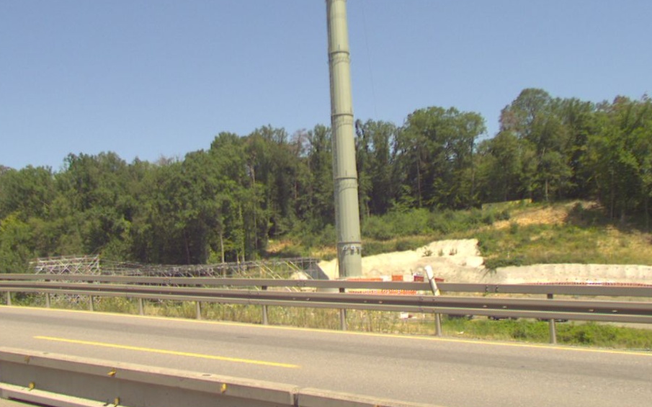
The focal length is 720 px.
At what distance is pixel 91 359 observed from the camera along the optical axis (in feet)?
32.9

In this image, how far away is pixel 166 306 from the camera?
65.3 feet

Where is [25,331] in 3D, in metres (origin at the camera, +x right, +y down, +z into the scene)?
(-5.97, 2.48, 13.61)

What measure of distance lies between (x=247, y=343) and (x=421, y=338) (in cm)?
295

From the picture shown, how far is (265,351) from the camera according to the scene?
10814mm

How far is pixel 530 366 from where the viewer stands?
31.0 feet

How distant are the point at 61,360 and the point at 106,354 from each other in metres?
0.79

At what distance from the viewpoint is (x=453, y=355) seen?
10.4 m

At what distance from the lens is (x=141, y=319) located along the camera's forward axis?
16226 millimetres

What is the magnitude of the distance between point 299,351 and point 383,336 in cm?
241

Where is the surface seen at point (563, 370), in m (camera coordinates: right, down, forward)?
(2.84, 1.97, 9.05)

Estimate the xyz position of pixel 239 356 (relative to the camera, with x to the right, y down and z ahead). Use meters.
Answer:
(-1.25, 2.14, 10.23)

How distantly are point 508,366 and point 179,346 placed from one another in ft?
16.8

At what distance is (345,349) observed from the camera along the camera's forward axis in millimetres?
11200

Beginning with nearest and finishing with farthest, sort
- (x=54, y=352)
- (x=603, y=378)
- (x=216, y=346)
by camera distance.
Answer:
(x=603, y=378) → (x=54, y=352) → (x=216, y=346)

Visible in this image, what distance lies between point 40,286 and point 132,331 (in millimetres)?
7069

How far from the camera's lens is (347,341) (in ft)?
39.7

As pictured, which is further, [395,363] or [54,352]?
[54,352]

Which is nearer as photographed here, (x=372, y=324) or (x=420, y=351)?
(x=420, y=351)

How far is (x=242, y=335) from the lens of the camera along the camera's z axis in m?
13.4

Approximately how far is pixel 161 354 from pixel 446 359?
419cm

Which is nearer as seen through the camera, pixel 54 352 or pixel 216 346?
pixel 54 352

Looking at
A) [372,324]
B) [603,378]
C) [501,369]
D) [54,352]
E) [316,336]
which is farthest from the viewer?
[372,324]
